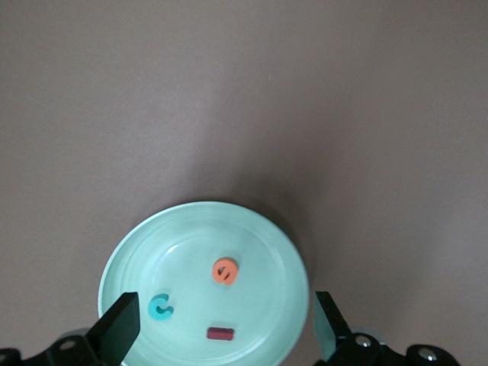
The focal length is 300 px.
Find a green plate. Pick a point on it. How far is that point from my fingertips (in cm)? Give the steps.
Where the fingertips would meet: pixel (227, 298), depth ≈ 16.4 cm
Green plate: pixel (165, 259), depth ≈ 29.2 cm
Forward = object depth - fingertip depth = 29.2 - 16.4 = 12.8 cm
Right of the fingertips ≈ -7.0 cm
Down from the fingertips ≈ 1.0 cm
Distance = sqrt(forward^2 + right^2 + down^2) = sqrt(12.8^2 + (-7.0)^2 + 1.0^2) = 14.6 cm
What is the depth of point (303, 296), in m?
0.290
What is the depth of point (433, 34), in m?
0.301
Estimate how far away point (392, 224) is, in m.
0.317
